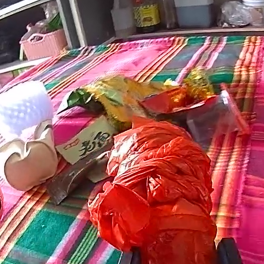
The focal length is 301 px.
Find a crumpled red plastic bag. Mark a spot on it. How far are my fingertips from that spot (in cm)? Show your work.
Where the fingertips would meet: at (179, 256), depth ≈ 12.9 cm
Crumpled red plastic bag: at (165, 197), depth ≈ 11.3 cm
Forward = object depth - fingertip depth = 11.3 - 12.9 = -1.6 cm
Right of the fingertips ≈ -0.6 cm
Down from the fingertips ≈ -2.8 cm
Total distance = √(forward² + right² + down²) = √((-1.6)² + (-0.6)² + (-2.8)²) = 3.3 cm
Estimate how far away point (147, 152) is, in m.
0.128
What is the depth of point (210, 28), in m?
1.165
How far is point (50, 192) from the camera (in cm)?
22.2
